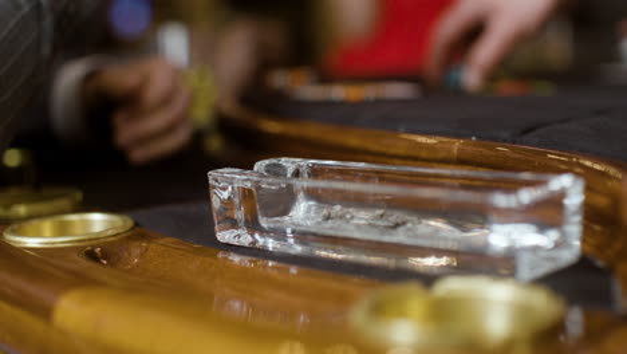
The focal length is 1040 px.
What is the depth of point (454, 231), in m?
0.441
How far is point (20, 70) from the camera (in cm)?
50.6
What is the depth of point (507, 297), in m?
0.380
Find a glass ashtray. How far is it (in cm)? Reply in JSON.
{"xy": [402, 215], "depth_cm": 45.6}
